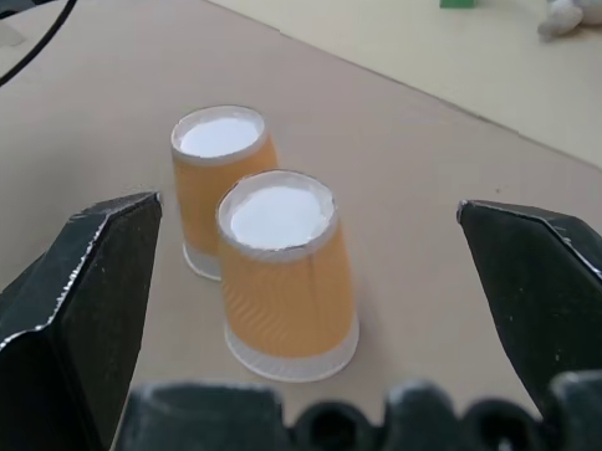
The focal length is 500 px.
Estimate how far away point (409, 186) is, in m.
0.345
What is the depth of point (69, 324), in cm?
5.9
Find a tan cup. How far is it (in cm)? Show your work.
Pixel: (292, 329)
Endpoints: (277, 170), (296, 380)
Size in pixels = √((296 - 277)² + (380 - 170)²) = 211 px
True size ≈ 10.3 cm
Depth = focal length × true size / size in pixels = 500 × 10.3 / 211 = 24.4 cm
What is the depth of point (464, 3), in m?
0.571
